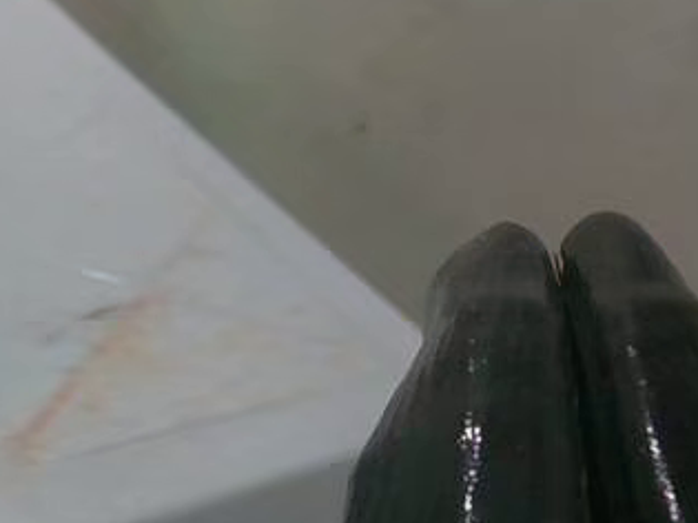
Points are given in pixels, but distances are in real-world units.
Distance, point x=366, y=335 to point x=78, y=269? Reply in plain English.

Somewhere around 5.2 inches.

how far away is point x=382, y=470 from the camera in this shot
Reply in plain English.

Roughly 2.6 inches from the viewpoint.

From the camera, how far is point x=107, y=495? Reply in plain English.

Somewhere near 11.5 inches.

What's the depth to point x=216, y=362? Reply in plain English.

14.2 inches.

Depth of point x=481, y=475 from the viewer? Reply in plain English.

The camera is 2.4 inches from point x=481, y=475.

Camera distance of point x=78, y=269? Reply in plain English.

Around 16.4 inches.

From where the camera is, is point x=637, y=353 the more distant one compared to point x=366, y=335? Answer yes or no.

No.

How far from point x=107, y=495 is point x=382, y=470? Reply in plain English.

They're about 9.7 inches apart.

